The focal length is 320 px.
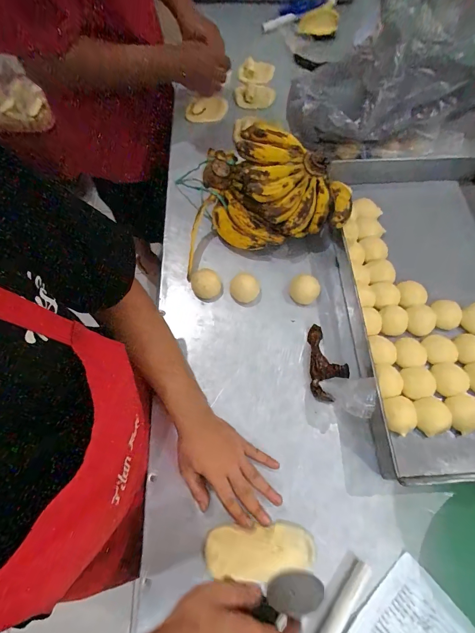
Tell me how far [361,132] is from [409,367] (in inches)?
19.40

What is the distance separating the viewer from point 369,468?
1.598 feet

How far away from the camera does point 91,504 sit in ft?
0.993

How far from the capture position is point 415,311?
1.862 feet

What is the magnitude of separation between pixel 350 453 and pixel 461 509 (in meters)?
0.169

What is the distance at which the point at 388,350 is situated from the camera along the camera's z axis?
0.543 meters

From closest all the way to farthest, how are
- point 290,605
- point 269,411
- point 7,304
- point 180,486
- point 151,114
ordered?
1. point 7,304
2. point 290,605
3. point 180,486
4. point 269,411
5. point 151,114

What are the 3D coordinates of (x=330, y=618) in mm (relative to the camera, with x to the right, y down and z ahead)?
(121, 395, 415)

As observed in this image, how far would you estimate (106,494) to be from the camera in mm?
328

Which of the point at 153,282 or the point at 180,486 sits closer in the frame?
the point at 180,486

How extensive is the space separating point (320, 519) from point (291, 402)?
0.169 meters

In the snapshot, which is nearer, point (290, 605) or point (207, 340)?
point (290, 605)

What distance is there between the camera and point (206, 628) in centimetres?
30.4

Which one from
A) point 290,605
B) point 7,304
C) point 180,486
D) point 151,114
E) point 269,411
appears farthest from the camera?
point 151,114

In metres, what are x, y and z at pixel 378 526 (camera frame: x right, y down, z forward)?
(0.204, 0.302, 0.458)

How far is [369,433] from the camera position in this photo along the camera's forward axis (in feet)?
1.638

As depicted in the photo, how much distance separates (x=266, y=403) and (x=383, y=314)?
0.850ft

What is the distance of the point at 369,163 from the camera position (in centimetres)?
66.5

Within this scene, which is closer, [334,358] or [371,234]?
[334,358]

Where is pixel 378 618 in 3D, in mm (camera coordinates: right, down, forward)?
(184, 394, 415)

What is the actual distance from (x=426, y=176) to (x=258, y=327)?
1.616 feet

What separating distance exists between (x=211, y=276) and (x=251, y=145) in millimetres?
240

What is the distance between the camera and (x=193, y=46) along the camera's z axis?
712mm
